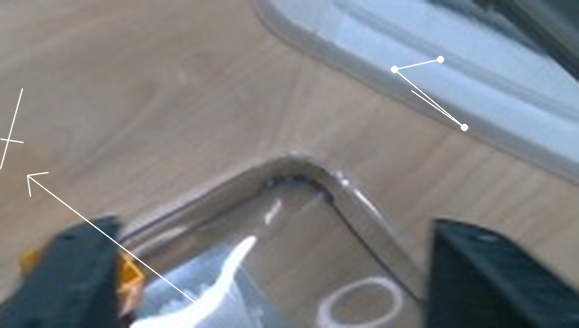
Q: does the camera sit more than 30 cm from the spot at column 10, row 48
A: No.
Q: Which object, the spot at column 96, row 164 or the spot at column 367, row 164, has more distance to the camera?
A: The spot at column 367, row 164.
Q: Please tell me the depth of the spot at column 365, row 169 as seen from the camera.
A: Approx. 31.4 cm.
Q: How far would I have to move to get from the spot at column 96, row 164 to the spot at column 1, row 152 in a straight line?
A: Approx. 4.2 cm.
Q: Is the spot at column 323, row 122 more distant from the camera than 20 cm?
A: Yes.
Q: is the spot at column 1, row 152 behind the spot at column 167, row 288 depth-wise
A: No.
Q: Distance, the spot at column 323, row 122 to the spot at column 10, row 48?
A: Approx. 18.9 cm.
